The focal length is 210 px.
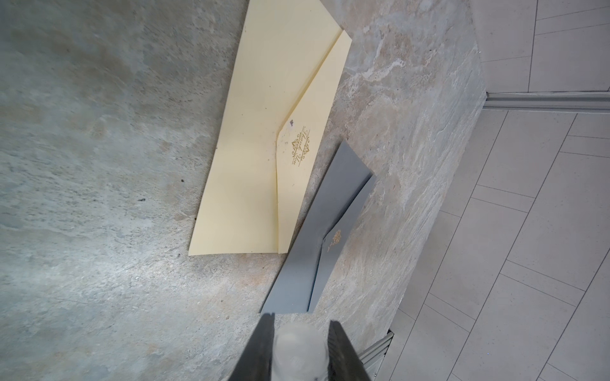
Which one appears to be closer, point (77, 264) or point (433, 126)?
point (77, 264)

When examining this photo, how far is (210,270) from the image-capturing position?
19.5cm

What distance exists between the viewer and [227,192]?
0.180m

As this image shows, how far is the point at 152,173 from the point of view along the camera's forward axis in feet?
0.473

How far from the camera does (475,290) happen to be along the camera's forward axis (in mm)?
594

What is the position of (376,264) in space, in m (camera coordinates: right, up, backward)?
(0.171, -0.122, -0.446)

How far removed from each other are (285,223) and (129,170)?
0.142 metres

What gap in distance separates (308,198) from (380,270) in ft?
1.026

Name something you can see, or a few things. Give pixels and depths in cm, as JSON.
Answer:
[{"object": "bench", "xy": [99, 197], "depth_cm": 13.0}, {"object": "cream envelope", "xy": [257, 158], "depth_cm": 18.7}, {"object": "grey envelope", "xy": [333, 214], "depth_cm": 28.6}]

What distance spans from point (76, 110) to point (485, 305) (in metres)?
0.842

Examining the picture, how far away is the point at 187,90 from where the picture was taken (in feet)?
0.465

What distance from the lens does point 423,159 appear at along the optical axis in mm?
432

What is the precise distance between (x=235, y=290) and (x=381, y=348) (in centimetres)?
66.1

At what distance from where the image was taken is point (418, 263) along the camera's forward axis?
0.701m

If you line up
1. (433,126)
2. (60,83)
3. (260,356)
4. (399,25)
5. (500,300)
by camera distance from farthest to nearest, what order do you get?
(500,300), (433,126), (399,25), (60,83), (260,356)

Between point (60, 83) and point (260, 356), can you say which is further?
point (60, 83)

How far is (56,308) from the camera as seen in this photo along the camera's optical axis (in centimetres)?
13.3

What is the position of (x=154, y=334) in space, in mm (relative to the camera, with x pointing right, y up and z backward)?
(-119, -104, -180)
